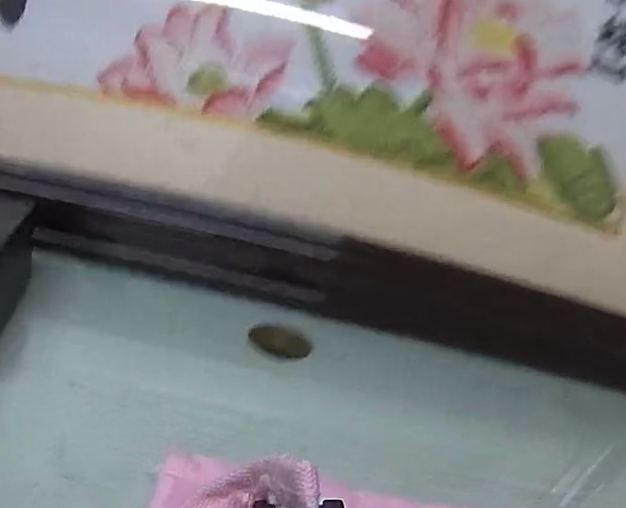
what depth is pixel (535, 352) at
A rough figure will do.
41 centimeters
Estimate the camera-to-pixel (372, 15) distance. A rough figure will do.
37 centimeters
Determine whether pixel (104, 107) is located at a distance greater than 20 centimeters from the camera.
yes
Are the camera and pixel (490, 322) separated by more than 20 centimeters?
yes
